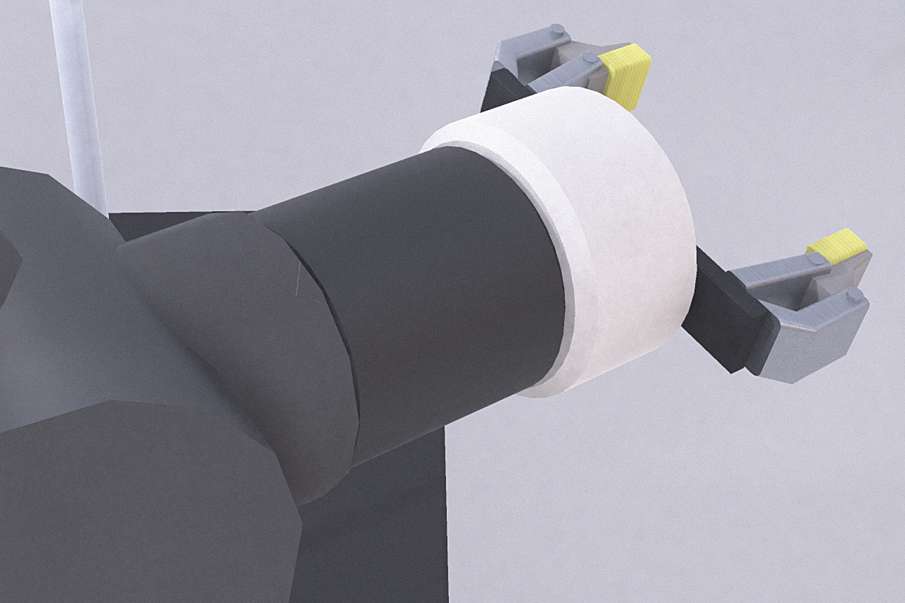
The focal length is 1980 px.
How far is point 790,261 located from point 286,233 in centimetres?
14.6

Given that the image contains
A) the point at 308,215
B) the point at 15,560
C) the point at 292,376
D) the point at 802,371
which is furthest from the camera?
the point at 802,371

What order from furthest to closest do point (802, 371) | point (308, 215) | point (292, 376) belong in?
point (802, 371), point (308, 215), point (292, 376)

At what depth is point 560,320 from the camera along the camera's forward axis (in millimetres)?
502

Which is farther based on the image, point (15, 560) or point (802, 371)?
point (802, 371)

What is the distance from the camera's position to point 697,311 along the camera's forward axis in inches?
21.03

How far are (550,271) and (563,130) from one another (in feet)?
0.13

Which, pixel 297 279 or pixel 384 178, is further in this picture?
pixel 384 178

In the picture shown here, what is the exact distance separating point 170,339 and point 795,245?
1.79 meters

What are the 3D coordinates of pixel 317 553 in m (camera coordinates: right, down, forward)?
(-0.055, 0.102, 0.803)

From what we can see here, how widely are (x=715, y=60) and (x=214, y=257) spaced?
212.5 centimetres

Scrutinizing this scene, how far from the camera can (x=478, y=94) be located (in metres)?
2.45

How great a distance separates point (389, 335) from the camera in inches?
18.41

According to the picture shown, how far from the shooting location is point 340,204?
1.585 ft

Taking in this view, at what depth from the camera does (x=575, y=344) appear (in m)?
0.51

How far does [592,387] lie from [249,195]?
519mm

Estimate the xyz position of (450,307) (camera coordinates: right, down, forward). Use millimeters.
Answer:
(0, 1, 478)

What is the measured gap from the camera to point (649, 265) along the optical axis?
0.51m

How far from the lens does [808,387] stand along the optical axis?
1946 mm

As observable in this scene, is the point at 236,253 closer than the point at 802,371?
Yes

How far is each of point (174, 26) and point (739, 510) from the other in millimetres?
1168

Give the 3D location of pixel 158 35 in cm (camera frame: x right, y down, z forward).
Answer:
(-38.4, -34.8, 259.1)

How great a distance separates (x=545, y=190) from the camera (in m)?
0.50
